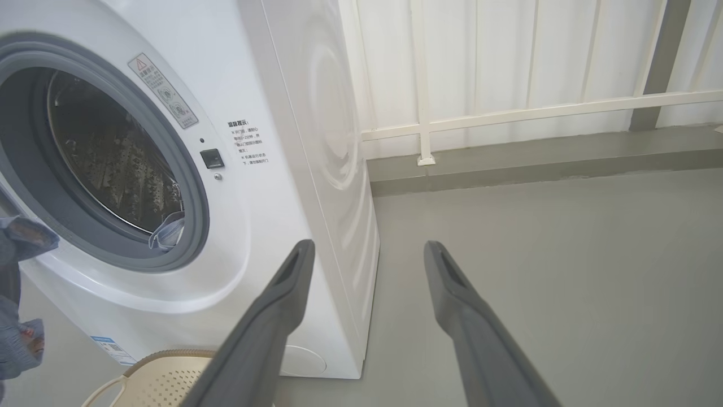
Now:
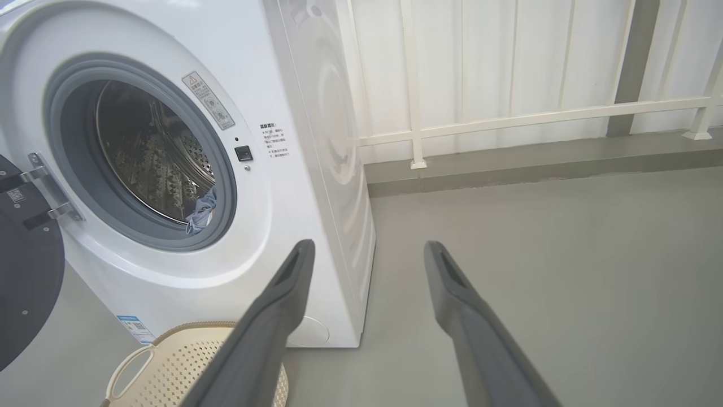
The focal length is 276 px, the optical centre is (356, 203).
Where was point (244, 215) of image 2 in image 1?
[220, 232]
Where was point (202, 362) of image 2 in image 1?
[184, 390]
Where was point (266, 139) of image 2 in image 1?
[238, 141]
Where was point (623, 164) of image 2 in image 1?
[650, 161]
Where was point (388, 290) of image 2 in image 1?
[393, 307]
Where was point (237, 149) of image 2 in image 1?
[204, 153]
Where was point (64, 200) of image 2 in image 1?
[15, 212]
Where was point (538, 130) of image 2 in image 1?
[555, 123]
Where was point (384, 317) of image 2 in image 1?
[389, 339]
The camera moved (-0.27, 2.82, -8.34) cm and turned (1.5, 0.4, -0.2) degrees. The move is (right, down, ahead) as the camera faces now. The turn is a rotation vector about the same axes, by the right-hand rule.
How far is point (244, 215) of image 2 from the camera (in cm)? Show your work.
In image 1: (220, 232)
Lens distortion: small
Without the rotation = (220, 232) rotated by (-1.5, -0.4, 0.2) degrees = (217, 239)
Disparity in x = 217 − 244 = -27 px
Pixels from centre = 217 − 356 = -139 px
Depth = (focal length × move right − pixels from centre × move ahead) / disparity = (276 × (-0.27) − (-139) × (-8.34)) / (-27) = (-74.52 − 1159.26) / (-27) = -1233.78 / (-27) = 45.7 cm
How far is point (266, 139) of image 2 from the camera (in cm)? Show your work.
In image 1: (238, 141)
Lens distortion: small
Without the rotation = (238, 141) rotated by (-1.5, -0.4, 0.2) degrees = (237, 148)
Disparity in x = 237 − 266 = -29 px
Pixels from centre = 237 − 356 = -119 px
Depth = (focal length × move right − pixels from centre × move ahead) / disparity = (276 × (-0.27) − (-119) × (-8.34)) / (-29) = (-74.52 − 992.46) / (-29) = -1066.98 / (-29) = 36.8 cm
